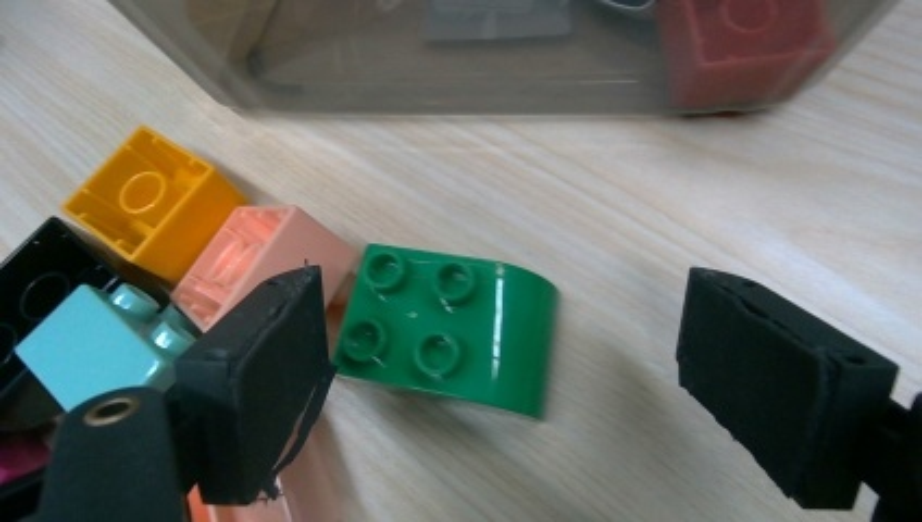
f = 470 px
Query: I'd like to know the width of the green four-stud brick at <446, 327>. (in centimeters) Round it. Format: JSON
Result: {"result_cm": 3}
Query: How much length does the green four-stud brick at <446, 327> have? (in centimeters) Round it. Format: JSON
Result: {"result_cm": 5}
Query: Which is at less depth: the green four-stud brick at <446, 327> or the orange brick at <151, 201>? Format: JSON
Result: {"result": "green four-stud brick"}
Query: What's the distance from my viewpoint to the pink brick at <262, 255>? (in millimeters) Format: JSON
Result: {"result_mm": 98}
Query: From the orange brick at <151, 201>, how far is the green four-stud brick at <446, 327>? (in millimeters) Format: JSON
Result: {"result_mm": 93}
